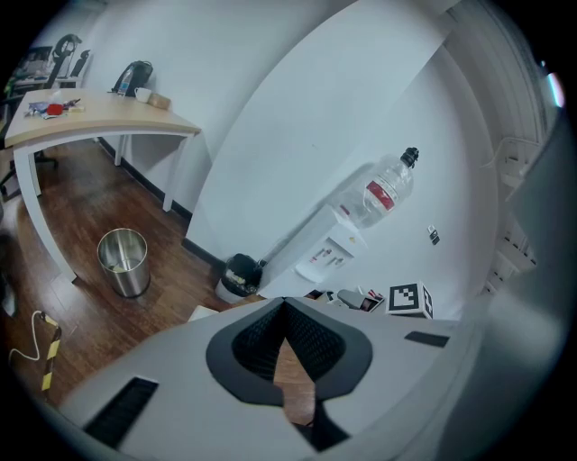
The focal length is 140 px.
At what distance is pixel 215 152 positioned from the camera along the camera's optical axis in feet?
2.674

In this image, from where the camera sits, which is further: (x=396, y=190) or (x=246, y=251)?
(x=246, y=251)

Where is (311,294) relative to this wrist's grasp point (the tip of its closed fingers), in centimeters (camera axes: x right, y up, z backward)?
(28.2, -71.7, -130.5)

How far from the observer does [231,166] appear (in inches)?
24.52

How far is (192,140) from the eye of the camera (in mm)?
753

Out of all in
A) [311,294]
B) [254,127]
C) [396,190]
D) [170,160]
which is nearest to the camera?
[254,127]

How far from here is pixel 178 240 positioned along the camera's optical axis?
892 millimetres

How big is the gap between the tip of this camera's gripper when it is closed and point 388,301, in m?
0.208

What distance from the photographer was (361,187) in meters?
0.695

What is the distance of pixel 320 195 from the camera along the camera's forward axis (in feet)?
3.007

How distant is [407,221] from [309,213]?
2.916 feet

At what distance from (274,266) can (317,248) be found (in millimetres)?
434

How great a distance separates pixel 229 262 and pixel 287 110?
2.770 ft

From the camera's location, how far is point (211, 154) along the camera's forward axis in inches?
32.30

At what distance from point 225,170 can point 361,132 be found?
0.691 metres

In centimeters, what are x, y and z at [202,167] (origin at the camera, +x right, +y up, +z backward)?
(-61.3, 43.4, -86.5)

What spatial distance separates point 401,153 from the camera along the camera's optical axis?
0.721 m

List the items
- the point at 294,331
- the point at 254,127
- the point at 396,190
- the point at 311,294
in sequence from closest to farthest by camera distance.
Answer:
the point at 294,331 → the point at 254,127 → the point at 396,190 → the point at 311,294

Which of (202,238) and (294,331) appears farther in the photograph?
(202,238)

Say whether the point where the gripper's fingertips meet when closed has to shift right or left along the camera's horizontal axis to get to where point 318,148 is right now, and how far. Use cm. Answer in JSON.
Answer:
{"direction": "right", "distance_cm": 14.4}

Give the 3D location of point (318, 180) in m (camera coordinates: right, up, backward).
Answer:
(0.162, 0.227, -0.637)

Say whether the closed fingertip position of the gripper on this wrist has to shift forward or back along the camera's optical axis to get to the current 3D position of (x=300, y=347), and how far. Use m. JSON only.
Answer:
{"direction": "back", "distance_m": 0.033}

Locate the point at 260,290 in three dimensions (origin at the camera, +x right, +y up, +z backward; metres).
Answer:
(-0.201, -0.505, -1.001)

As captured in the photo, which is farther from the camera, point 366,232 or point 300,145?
point 366,232

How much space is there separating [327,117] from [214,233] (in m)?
0.903

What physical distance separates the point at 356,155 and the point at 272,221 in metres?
0.693

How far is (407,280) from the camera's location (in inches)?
50.77
